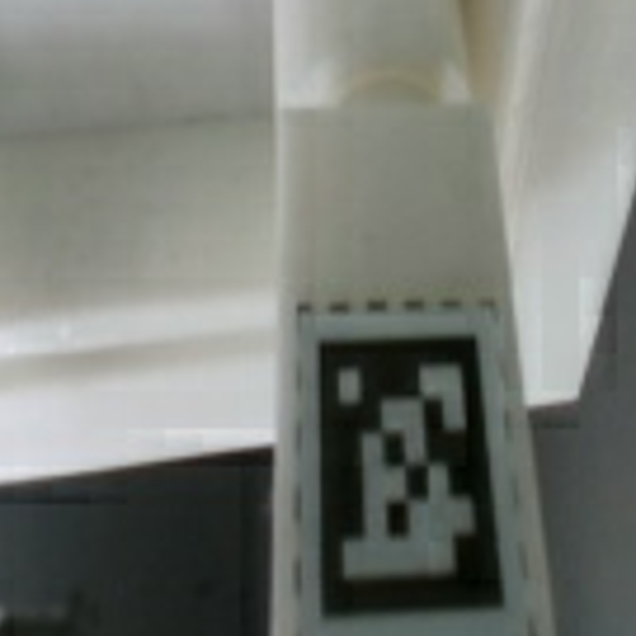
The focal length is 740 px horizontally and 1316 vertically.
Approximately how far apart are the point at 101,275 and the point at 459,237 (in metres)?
0.074

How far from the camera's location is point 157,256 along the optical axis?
145mm

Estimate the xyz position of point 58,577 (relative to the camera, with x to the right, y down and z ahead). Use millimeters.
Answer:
(-85, 48, 254)

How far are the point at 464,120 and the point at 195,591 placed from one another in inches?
7.31

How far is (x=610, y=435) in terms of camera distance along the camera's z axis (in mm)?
232

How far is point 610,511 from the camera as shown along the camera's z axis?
0.257m

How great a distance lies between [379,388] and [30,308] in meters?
0.078

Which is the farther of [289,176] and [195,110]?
[195,110]

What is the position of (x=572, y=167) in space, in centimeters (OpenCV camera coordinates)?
(4.4, -1.5, 12.6)

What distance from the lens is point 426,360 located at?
9.4 cm

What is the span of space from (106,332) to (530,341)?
84 millimetres

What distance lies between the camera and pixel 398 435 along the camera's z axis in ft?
0.298

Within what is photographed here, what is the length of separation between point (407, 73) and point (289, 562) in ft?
0.163

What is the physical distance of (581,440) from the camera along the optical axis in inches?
9.13

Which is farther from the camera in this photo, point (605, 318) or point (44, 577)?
point (44, 577)

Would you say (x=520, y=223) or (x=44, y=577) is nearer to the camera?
(x=520, y=223)

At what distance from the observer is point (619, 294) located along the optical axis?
0.196 metres

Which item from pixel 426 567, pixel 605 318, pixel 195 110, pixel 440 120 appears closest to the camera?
pixel 426 567

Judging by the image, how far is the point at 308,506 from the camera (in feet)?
0.289

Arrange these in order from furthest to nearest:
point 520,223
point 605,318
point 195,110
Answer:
point 605,318 → point 195,110 → point 520,223

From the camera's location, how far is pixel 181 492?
232 millimetres

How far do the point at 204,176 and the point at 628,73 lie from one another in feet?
0.264

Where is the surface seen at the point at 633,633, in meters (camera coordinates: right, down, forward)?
(0.135, 0.076, 0.315)
